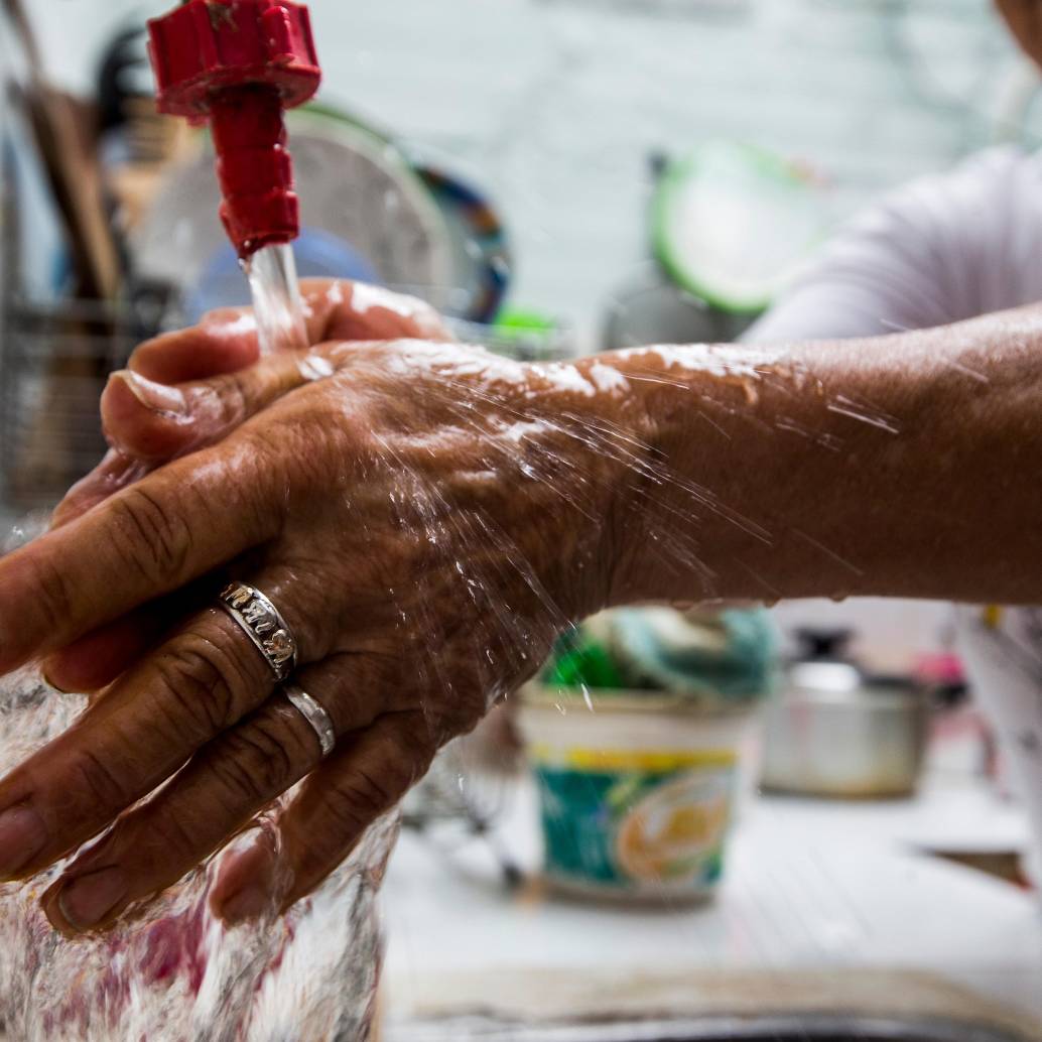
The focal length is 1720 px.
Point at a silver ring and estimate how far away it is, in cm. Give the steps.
Position in the image: (262, 626)
Edges: (231, 582), (293, 670)
Size in the image = √((293 − 231)² + (670 − 582)²) = 108 px
True size ≈ 2.0 cm
Depth = focal length × true size ÷ size in the image = 1720 × 2.0 ÷ 108 = 31.9 cm
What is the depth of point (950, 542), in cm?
36.3
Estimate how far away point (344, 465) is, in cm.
33.1
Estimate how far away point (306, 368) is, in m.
0.359
